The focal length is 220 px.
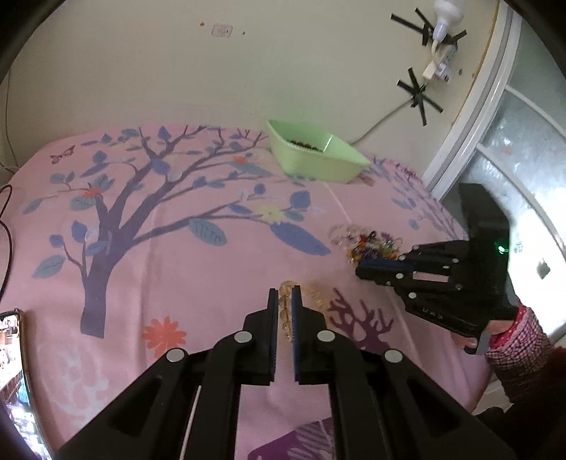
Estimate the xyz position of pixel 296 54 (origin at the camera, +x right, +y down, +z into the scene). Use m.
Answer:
(0.024, -0.358, 0.302)

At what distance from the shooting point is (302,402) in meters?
0.12

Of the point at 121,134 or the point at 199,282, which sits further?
the point at 121,134

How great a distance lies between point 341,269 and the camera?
0.736 ft

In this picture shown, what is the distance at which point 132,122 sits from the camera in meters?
0.30

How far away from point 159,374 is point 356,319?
0.573 feet

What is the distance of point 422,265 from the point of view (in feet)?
0.68

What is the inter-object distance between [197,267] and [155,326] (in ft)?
0.21

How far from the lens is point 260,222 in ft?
0.78

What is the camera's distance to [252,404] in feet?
0.38

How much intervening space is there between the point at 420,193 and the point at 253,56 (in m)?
0.55

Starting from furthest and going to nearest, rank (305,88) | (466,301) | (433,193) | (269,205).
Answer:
(433,193), (305,88), (269,205), (466,301)

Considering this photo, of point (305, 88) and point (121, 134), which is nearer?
point (121, 134)

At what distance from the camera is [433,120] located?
48.5cm

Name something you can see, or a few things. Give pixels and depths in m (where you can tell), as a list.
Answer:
- phone (11, 372)
- light green plastic bin (315, 159): 0.312 m

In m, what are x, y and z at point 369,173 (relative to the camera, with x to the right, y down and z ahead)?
(0.207, -0.161, 0.477)

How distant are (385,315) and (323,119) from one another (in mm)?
424

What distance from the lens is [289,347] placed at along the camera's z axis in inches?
6.00
